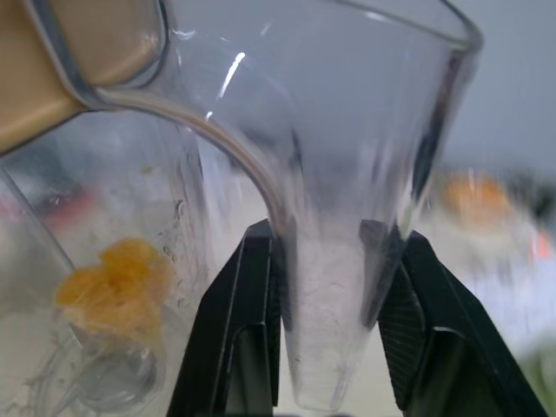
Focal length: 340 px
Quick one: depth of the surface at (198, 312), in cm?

6.3 cm

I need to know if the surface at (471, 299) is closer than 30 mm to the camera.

nope

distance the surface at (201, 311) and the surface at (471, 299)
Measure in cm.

5.2 cm

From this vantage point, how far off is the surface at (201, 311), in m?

0.063 m

